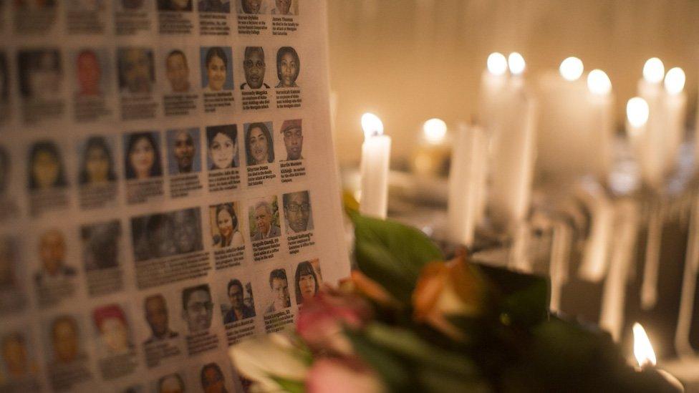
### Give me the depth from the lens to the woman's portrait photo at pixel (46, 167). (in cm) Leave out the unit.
49.0

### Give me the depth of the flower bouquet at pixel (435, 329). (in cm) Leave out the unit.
47.5

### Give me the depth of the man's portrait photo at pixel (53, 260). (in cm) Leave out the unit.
49.4

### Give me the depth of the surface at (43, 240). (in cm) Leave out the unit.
49.0

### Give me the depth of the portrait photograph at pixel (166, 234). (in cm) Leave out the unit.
53.7

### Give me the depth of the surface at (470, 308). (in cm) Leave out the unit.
48.1

